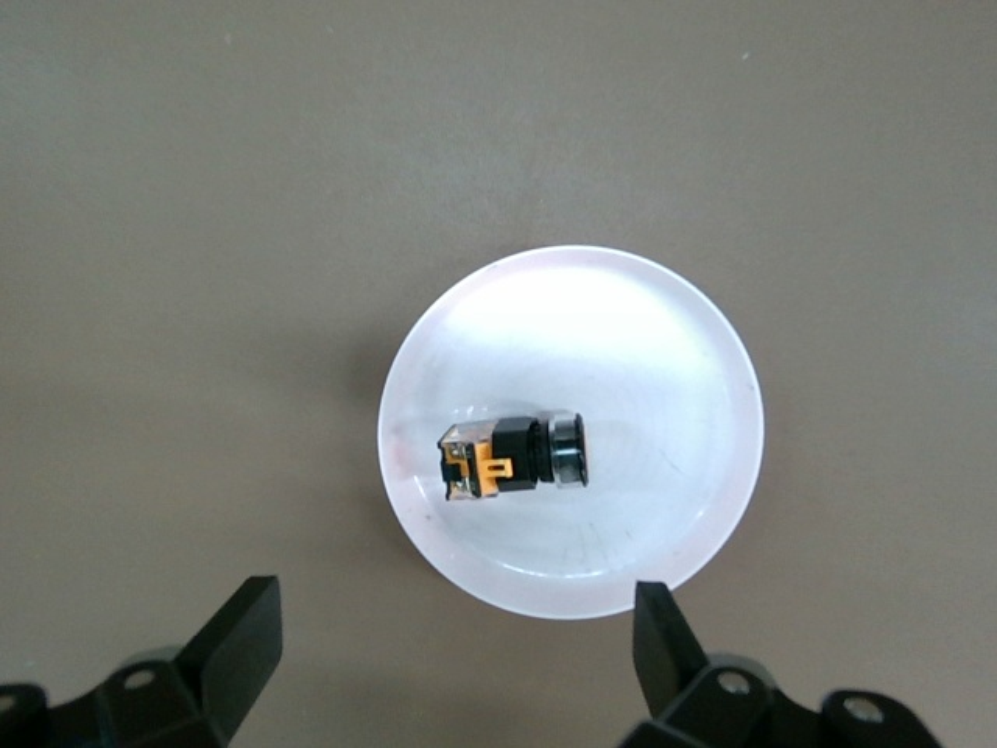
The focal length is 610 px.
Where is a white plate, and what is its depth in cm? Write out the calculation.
Location: (589, 331)
Endpoints: (379, 432), (762, 432)
Size in the image = 762 − 379 = 383 px
Physical size ≈ 18.6 cm
Depth = focal length × physical size ÷ size in the image = 610 × 18.6 ÷ 383 = 29.6 cm
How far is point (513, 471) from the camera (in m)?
0.274
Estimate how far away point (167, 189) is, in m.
0.290
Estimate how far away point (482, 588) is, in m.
0.309
